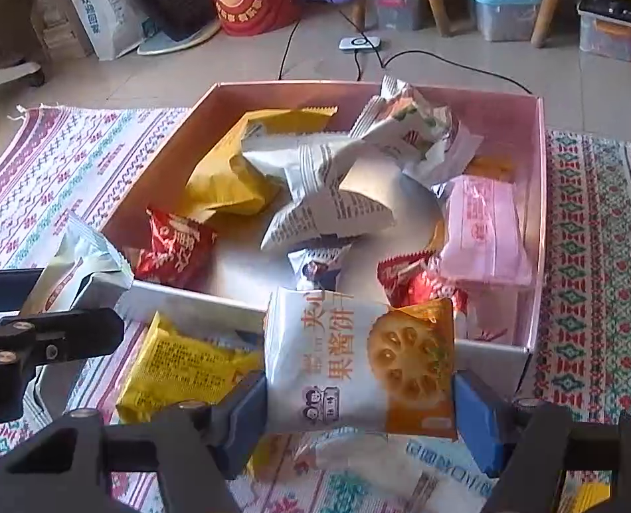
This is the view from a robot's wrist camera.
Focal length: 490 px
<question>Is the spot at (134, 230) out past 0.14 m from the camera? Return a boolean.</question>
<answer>True</answer>
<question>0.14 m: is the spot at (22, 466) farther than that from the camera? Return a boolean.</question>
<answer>False</answer>
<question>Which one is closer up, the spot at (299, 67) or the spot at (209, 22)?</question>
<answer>spot at (299, 67)</answer>
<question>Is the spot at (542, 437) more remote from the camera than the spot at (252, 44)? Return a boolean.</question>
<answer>False</answer>
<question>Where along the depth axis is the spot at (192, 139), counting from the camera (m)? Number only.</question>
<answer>0.367</answer>
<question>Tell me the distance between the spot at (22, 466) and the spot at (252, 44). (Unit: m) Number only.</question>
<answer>1.350</answer>
